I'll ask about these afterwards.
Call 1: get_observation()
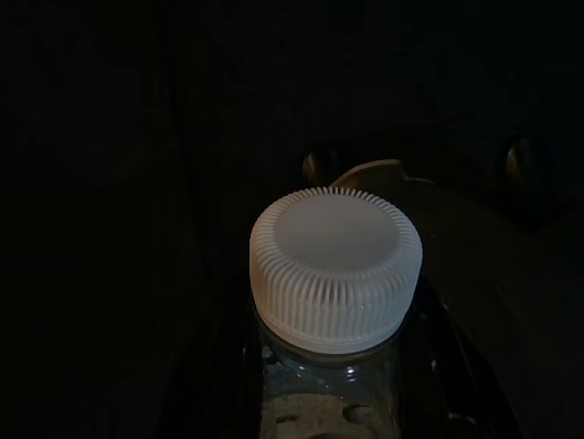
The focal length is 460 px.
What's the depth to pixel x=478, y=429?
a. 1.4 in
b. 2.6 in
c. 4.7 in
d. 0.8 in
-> b
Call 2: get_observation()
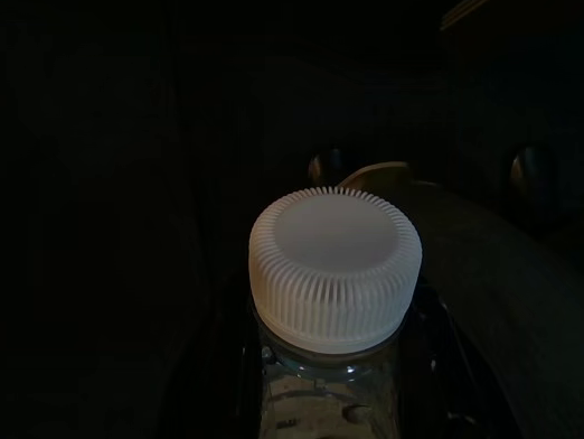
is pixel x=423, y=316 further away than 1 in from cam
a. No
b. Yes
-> b
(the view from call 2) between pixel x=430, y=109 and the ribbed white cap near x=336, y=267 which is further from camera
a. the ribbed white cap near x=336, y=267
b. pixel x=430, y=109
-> b
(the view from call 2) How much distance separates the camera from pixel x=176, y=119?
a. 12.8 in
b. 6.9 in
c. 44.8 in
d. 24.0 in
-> d
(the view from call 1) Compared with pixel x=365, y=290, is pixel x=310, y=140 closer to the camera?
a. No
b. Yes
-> a
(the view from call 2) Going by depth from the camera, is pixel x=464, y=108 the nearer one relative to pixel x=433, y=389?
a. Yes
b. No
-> b
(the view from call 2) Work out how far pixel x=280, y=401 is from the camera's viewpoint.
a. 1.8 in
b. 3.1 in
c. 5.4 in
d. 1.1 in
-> b
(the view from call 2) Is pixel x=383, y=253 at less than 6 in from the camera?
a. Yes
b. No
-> a
